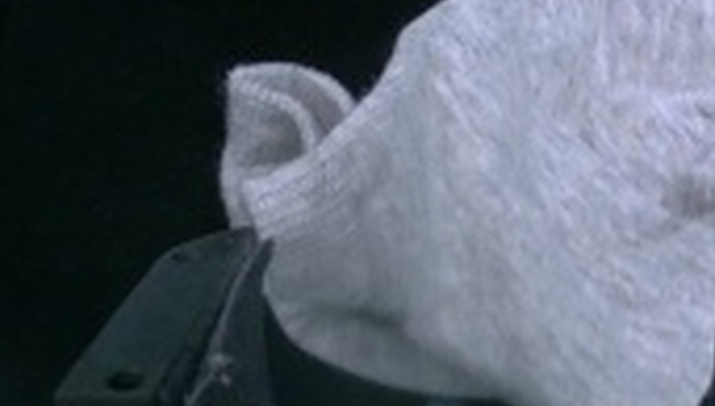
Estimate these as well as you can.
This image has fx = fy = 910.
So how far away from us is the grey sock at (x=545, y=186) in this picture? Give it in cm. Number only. 13.7
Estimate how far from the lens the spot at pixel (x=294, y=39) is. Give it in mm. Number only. 154
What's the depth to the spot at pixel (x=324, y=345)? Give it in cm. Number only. 15.0
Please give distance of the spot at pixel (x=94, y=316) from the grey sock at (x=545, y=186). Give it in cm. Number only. 7.4
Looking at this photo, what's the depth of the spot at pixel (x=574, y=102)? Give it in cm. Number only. 13.8
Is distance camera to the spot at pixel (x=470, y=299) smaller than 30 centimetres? Yes.
